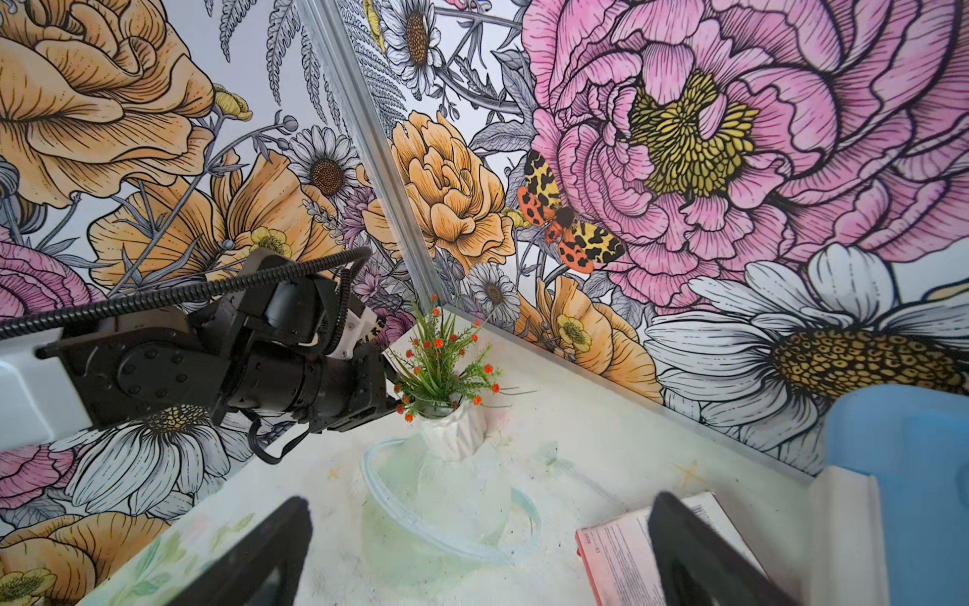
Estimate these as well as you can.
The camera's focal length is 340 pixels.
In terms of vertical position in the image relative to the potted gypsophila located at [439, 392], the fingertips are further down.
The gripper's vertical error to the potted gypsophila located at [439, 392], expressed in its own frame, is 18.0 cm down.
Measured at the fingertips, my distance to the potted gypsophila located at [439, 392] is 33.4 cm.
